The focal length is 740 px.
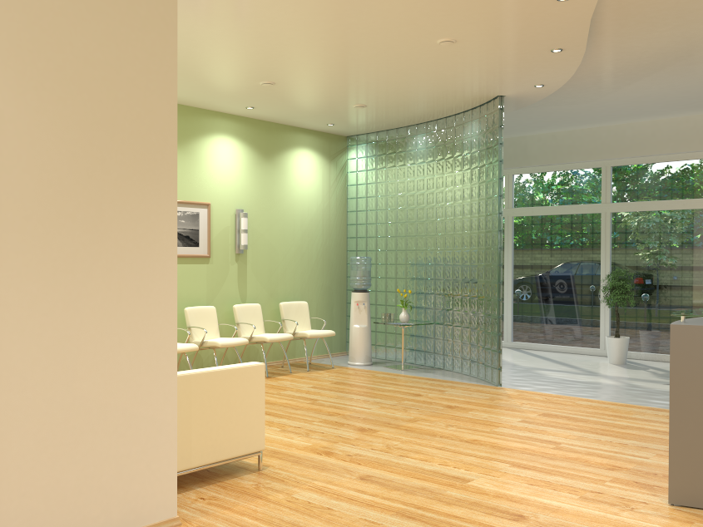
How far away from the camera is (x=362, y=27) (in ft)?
19.9

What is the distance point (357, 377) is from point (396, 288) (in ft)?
6.33

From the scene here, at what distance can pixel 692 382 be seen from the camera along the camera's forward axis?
4.39m

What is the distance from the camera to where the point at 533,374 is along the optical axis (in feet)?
31.3

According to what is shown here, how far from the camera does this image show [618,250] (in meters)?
11.3

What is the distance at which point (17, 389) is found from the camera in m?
3.30

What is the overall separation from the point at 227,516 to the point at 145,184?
190 cm

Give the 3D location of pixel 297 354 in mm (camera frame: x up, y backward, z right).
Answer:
(-1303, -10516, -775)

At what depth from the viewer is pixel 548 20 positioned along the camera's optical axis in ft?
19.4

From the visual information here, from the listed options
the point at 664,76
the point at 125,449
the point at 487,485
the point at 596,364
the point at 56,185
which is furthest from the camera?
the point at 596,364

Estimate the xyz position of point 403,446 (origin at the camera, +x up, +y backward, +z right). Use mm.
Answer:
(-1427, -5741, 406)

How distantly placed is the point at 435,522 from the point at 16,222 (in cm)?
268

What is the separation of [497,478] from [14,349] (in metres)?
3.17

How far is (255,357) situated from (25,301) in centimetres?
668

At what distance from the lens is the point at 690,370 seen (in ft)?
14.4

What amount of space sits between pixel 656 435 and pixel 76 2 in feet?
17.8

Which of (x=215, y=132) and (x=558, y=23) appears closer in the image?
(x=558, y=23)

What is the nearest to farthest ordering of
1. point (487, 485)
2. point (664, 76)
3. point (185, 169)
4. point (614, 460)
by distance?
point (487, 485), point (614, 460), point (664, 76), point (185, 169)

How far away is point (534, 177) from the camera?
40.1 ft

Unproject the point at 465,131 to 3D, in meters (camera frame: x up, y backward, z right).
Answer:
(1.67, -9.45, 1.44)

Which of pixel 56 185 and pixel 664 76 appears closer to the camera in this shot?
pixel 56 185

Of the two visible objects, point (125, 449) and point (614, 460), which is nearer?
point (125, 449)

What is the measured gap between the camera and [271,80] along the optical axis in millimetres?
7781
